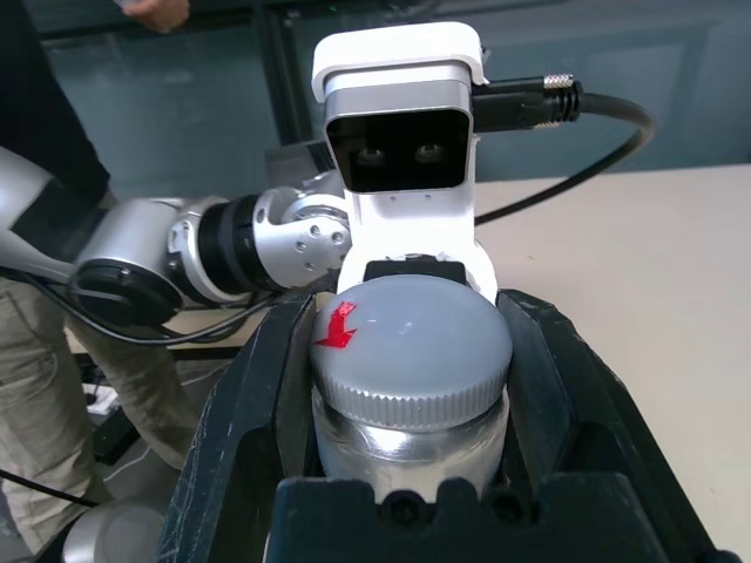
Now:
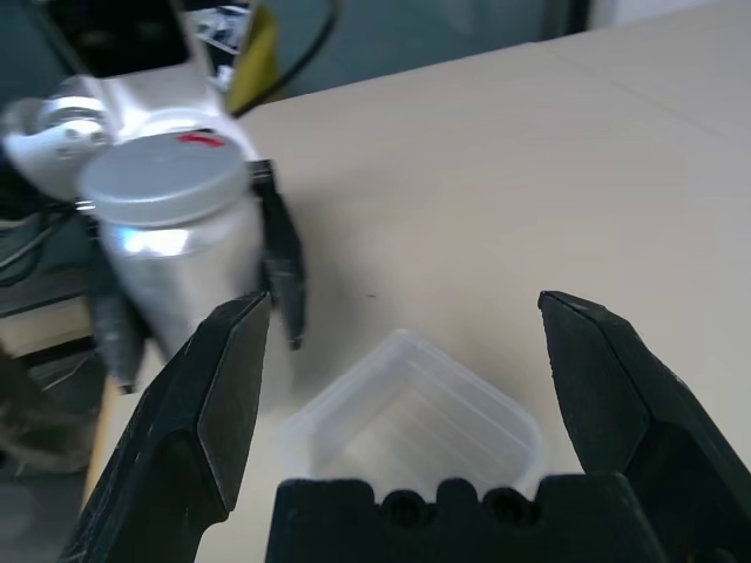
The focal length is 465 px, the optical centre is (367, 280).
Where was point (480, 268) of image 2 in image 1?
[702, 451]
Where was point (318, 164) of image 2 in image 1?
[504, 259]
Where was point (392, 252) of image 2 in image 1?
hidden
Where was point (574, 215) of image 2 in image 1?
out of view
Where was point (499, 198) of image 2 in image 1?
[728, 358]
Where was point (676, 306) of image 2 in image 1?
out of view
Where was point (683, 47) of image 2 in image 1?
out of view
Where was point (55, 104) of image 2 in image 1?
[308, 200]
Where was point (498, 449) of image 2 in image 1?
out of view
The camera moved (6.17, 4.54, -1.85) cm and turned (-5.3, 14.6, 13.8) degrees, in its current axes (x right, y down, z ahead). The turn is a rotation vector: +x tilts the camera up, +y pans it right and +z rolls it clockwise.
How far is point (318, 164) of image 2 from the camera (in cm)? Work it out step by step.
Same point in image 1: (504, 259)
Lens distortion: small
Without the rotation = (504, 259) rotated by (5.3, -14.6, -13.8) degrees = (370, 200)
Disparity in x = 370 - 318 = 52 px
Pixels from centre = 370 - 367 = 3 px
Depth = (focal length * move right - pixels from centre * move ahead) / disparity = (465 * 6.17 - 3 * (-1.85)) / 52 = (2869.05 - (-5.55)) / 52 = 2874.6 / 52 = 55.3 cm
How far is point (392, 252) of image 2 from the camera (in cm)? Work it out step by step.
Same point in image 1: hidden, so can't triangulate
Depth by eye: about 39.8 cm
